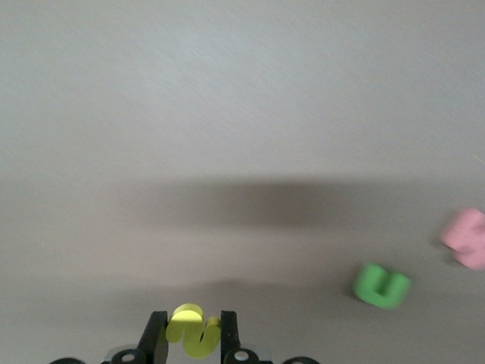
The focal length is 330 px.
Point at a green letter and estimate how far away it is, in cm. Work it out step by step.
Pixel: (381, 286)
Endpoints: (374, 306), (386, 270)
Size in pixels = sqrt((386 - 374)**2 + (306 - 270)**2) = 38 px
Physical size ~ 2.4 cm
Distance = focal length * physical size / size in pixels = 330 * 2.4 / 38 = 20.8 cm
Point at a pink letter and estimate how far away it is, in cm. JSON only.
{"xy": [467, 238], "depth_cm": 19.0}
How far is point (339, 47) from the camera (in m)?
0.185
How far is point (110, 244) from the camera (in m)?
0.227
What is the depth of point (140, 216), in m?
0.221
